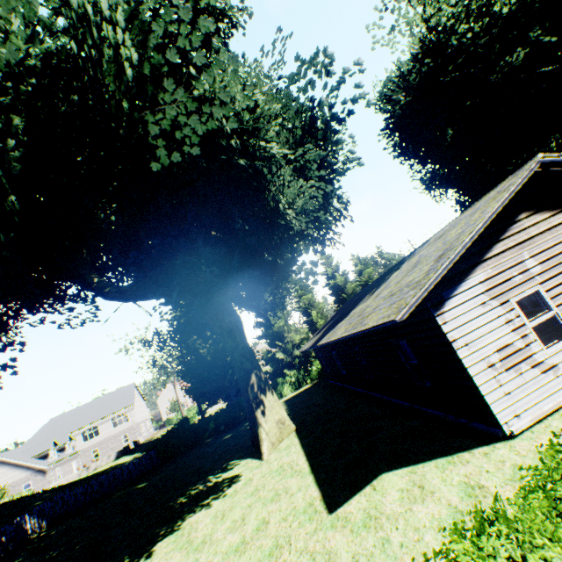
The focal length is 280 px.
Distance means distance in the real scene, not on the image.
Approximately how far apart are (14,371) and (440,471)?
3009 cm

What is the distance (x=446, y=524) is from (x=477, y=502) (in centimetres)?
73

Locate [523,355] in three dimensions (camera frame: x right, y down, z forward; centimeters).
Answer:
(612, 187, 709)

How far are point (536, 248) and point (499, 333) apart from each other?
2885 mm

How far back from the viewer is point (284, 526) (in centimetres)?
739

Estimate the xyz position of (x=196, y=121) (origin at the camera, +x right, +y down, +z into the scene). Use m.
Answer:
(-2.01, -3.78, 6.66)

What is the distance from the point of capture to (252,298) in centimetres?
2202

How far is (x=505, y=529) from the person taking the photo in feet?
8.36

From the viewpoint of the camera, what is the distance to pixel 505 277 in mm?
7656

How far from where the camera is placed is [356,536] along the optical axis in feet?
19.1

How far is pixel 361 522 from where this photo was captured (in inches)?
243

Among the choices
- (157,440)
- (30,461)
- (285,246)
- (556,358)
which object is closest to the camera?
(556,358)

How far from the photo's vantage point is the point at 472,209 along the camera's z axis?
32.5 feet

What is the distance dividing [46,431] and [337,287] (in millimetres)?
58872

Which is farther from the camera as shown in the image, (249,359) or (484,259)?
(249,359)

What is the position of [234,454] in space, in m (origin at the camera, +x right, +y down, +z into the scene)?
(-2.81, 10.36, 16.78)

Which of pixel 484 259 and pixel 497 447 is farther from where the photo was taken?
pixel 484 259

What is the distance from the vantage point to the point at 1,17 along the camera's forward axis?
6.67 metres

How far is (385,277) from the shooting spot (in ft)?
53.0

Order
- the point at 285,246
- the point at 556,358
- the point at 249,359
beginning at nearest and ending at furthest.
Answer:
1. the point at 556,358
2. the point at 285,246
3. the point at 249,359

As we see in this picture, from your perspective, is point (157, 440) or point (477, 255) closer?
point (477, 255)

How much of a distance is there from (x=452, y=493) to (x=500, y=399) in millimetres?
2555

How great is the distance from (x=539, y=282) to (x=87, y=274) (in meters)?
19.6
